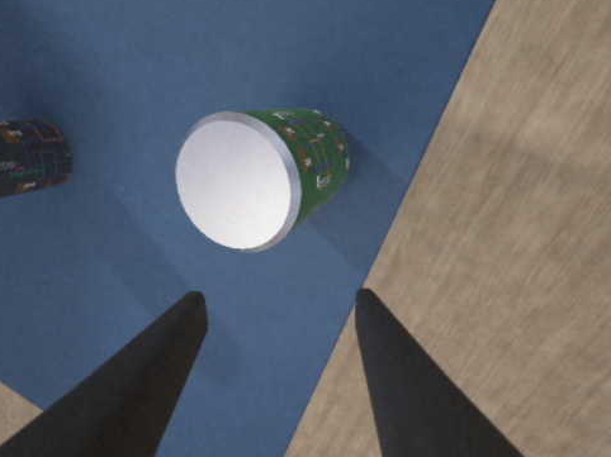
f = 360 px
Operator: how far away is the can @ <259, 174> from the camera in this shot
[metres]
Robot: 0.177 meters
Operator: How far is pixel <375, 103> from where the picture was taken, in metres?
Robot: 0.253 meters
Operator: So how far away from us is pixel <380, 41> in this picture, in metres?
Robot: 0.240 meters
Operator: camera to pixel <540, 372> distance pls
[metres]
Robot: 1.042 meters
